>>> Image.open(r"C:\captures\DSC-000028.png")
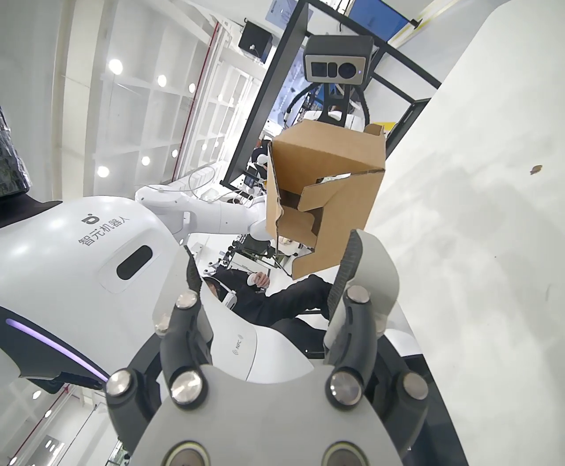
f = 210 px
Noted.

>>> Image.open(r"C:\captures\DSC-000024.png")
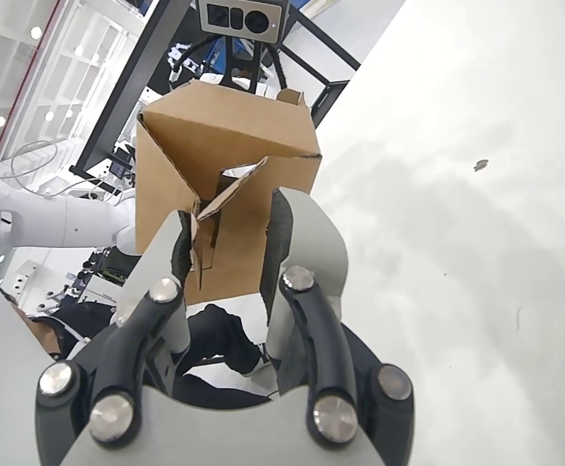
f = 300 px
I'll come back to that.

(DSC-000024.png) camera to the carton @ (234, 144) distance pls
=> Approximately 13.2 centimeters
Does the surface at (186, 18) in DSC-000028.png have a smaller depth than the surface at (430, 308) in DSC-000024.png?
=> No
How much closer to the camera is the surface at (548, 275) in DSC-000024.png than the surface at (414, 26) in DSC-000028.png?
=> 232.6 centimeters
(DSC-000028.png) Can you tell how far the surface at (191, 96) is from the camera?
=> Approximately 472.2 centimeters
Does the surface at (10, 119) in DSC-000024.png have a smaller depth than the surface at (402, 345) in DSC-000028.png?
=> No
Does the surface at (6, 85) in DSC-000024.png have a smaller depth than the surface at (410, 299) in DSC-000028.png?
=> No
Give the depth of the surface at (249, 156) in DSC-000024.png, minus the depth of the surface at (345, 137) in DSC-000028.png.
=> -3.5 centimeters
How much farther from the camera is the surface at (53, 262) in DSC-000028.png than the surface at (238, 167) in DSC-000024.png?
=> 10.0 centimeters
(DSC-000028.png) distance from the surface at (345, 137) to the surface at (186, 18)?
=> Approximately 529.0 centimeters
